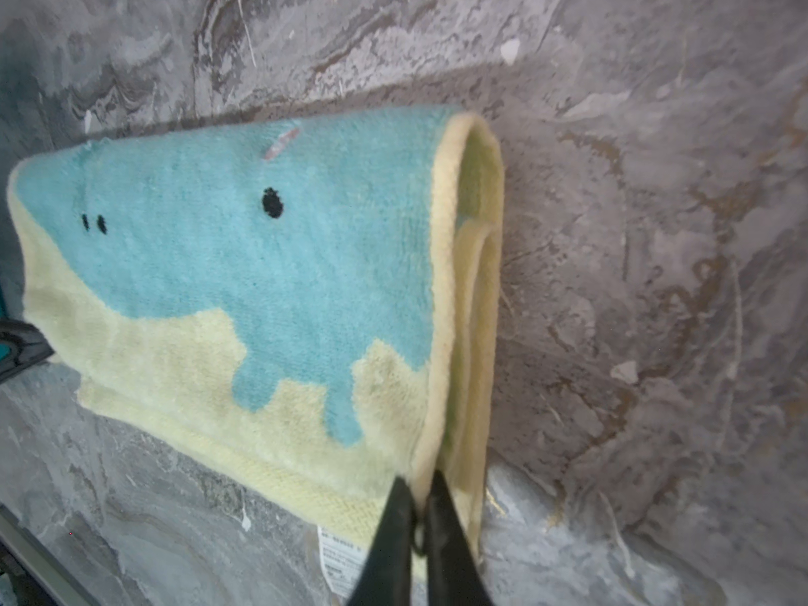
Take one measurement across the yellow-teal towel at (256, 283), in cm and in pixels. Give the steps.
Actual size ≈ 13.0 cm
Edge pixels: (254, 123), (259, 491)
Size in the image = √((259 - 254)² + (491 - 123)²) = 368 px
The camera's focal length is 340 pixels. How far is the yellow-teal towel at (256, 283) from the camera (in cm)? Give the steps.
Distance from the camera = focal length · actual size / size in the image = 340 · 13.0 / 368 = 12.0 cm
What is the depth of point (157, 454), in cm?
20.0
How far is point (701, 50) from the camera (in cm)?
7.5
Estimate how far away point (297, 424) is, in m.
0.12
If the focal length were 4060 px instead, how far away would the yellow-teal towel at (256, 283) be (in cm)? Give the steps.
Distance from the camera = focal length · actual size / size in the image = 4060 · 13.0 / 368 = 143.4 cm
